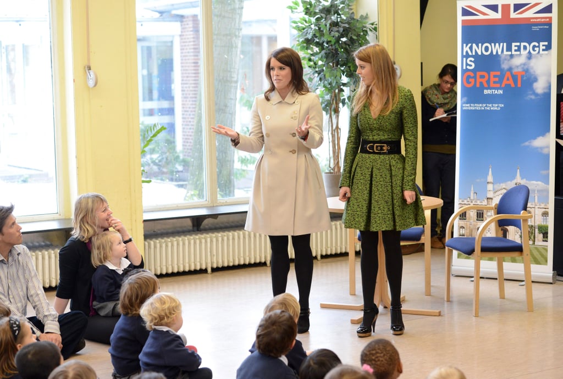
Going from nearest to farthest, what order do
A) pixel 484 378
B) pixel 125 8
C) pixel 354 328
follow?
pixel 484 378, pixel 354 328, pixel 125 8

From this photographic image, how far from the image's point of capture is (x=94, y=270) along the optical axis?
13.9 feet

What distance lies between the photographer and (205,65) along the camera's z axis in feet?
21.3

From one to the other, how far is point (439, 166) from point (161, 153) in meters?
2.66

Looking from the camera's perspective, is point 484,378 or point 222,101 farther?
point 222,101

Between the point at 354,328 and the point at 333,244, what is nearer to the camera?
the point at 354,328

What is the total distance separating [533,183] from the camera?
18.4 feet

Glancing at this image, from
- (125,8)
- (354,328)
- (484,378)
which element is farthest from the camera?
(125,8)

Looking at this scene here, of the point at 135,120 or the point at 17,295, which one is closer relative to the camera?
the point at 17,295

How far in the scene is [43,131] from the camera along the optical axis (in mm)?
5977

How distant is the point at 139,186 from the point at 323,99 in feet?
6.32

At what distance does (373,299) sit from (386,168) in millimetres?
777

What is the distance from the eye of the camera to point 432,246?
707cm

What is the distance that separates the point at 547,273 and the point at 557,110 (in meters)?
1.34

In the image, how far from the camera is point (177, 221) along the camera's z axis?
6312 millimetres

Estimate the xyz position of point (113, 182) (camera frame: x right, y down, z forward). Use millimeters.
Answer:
(-1324, -59, 5727)

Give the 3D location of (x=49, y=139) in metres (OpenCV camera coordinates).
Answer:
(-1.91, -0.41, 5.99)

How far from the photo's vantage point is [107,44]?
18.4 feet

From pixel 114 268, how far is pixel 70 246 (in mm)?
297

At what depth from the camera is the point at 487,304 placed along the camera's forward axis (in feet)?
16.5

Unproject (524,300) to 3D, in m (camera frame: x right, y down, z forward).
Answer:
(1.71, 0.78, 5.12)

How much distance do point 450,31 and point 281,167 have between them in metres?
3.89

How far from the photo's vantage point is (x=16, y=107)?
588 cm
